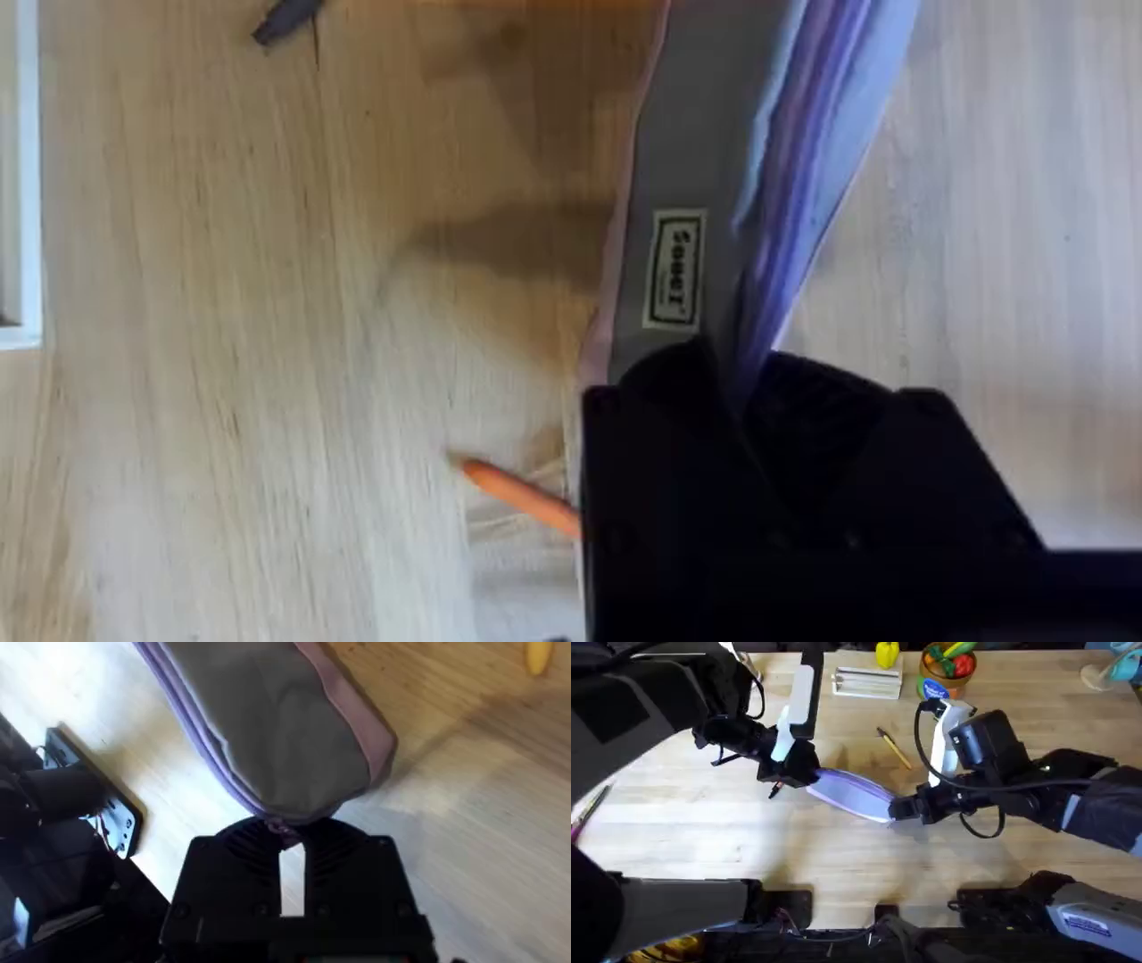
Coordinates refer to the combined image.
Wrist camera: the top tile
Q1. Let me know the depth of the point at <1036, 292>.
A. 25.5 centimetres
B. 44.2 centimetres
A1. A

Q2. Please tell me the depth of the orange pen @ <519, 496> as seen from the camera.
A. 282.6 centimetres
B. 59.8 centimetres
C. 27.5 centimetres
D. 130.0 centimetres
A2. C

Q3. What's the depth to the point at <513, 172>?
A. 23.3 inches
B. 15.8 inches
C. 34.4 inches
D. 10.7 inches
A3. D

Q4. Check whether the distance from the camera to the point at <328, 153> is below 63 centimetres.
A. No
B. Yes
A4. B

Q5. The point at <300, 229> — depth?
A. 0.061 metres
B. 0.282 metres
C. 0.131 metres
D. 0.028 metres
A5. B

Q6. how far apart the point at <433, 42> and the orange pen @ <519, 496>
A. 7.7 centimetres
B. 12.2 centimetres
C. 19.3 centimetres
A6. C

